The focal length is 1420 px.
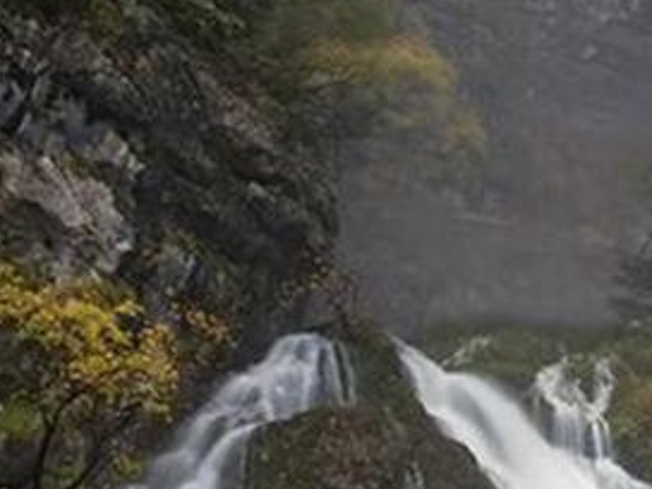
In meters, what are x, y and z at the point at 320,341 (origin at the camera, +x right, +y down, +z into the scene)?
(-0.09, 1.70, 25.30)

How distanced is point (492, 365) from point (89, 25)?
1194 cm

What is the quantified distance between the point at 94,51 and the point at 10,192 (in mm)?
2891

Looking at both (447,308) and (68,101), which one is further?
(447,308)

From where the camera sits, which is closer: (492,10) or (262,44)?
(262,44)

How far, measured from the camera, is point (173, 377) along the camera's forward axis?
16.9 metres

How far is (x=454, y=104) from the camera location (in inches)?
1800

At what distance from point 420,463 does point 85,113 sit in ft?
24.8

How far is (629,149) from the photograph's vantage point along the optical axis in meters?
52.0

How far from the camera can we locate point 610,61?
54.2 metres

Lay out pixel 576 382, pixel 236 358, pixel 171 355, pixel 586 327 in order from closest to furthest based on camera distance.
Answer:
pixel 171 355, pixel 236 358, pixel 576 382, pixel 586 327

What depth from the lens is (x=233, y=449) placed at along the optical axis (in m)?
21.4

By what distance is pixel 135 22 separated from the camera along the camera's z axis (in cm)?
2390

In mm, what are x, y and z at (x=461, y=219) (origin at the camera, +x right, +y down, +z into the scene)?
(4537, -841, 47420)

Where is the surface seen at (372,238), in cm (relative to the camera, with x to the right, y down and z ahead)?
(146, -19, 4389)

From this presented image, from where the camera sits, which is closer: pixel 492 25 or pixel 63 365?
pixel 63 365

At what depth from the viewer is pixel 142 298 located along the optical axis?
22530 mm

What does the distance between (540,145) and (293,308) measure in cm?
2710

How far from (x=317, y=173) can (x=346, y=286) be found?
240 cm

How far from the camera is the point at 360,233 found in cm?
4380

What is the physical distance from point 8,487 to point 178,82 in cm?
818

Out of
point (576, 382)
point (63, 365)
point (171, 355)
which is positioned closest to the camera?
point (63, 365)

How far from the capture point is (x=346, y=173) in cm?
4382
